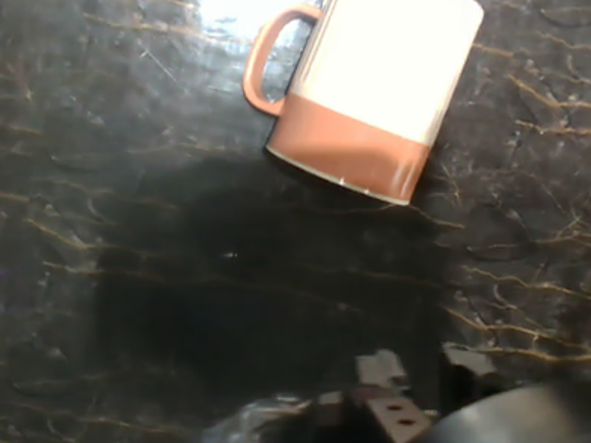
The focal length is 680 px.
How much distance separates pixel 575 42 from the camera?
1.319 ft

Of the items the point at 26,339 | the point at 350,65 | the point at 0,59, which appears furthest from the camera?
the point at 26,339

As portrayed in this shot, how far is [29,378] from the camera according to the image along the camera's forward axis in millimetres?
430

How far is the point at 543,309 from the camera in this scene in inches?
17.46

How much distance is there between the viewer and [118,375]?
43.3cm

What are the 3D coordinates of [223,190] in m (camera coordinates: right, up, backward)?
(-0.043, 0.019, -0.408)

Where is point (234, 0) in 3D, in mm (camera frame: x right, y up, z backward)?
(-34, 124, -383)

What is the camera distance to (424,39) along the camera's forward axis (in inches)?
12.76

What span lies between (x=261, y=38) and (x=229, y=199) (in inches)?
3.77

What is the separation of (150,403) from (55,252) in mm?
114

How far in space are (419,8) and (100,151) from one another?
0.650ft

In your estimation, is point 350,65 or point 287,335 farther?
point 287,335

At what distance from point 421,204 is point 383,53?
0.124m

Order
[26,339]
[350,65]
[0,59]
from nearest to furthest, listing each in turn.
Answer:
1. [350,65]
2. [0,59]
3. [26,339]

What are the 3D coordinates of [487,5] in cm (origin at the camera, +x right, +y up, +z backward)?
(11.1, 12.5, -39.3)

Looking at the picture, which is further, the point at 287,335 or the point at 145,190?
the point at 287,335

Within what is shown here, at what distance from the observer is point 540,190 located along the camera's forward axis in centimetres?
42.3

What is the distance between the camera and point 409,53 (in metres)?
0.324

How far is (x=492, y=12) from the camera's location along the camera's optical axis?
394mm

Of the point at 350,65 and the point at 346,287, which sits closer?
the point at 350,65

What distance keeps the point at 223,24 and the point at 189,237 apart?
12.6cm

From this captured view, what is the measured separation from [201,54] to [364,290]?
17.4cm

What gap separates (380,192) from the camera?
0.338 m
